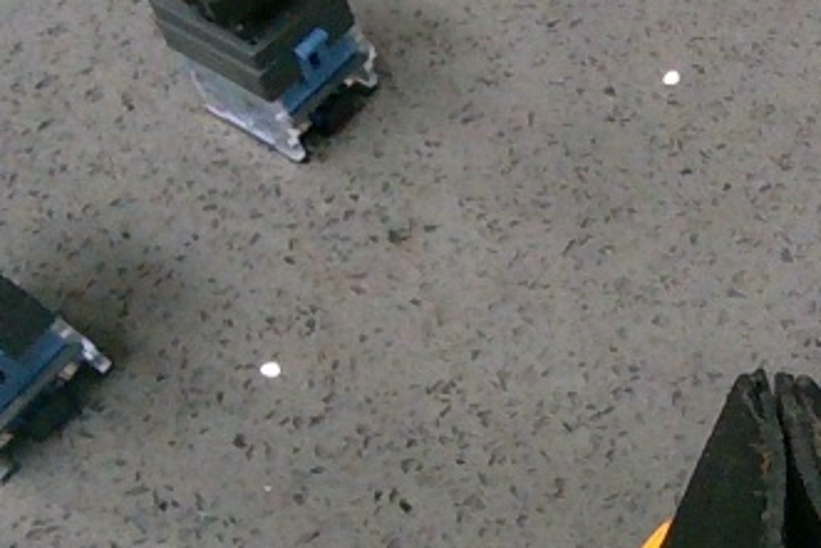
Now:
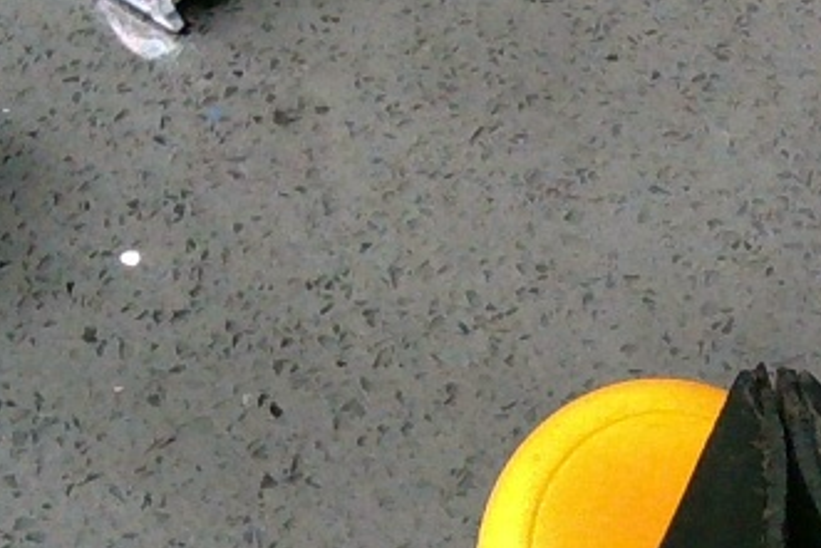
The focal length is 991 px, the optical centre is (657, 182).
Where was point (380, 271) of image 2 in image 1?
[490, 376]
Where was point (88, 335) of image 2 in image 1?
[238, 441]
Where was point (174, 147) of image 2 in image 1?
[303, 266]
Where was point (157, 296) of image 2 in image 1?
[296, 404]
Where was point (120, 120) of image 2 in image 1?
[254, 243]
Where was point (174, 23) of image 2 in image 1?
[297, 153]
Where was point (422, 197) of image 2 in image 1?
[524, 306]
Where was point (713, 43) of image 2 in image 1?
[776, 154]
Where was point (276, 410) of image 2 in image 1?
[406, 505]
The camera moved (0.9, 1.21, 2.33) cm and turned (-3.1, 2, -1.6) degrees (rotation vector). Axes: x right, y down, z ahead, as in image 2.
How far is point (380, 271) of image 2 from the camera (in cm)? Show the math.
In image 1: (490, 376)
Lens distortion: small
Without the rotation = (490, 376) rotated by (3.1, -2, 1.6) degrees = (451, 317)
Disparity in x = 451 − 380 = 71 px
Pixels from centre = 451 − 657 = -206 px
Depth = (focal length × move right − pixels from centre × move ahead) ÷ disparity = (991 × 0.9 − (-206) × 2.33) ÷ 71 = (891.9 − (-479.98)) ÷ 71 = 1371.88 ÷ 71 = 19.3 cm
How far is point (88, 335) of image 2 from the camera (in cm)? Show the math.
In image 1: (238, 441)
Lens distortion: small
Without the rotation = (238, 441) rotated by (3.1, -2, 1.6) degrees = (196, 376)
Disparity in x = 196 − 88 = 108 px
Pixels from centre = 196 − 657 = -461 px
Depth = (focal length × move right − pixels from centre × move ahead) ÷ disparity = (991 × 0.9 − (-461) × 2.33) ÷ 108 = (891.9 − (-1074.13)) ÷ 108 = 1966.03 ÷ 108 = 18.2 cm
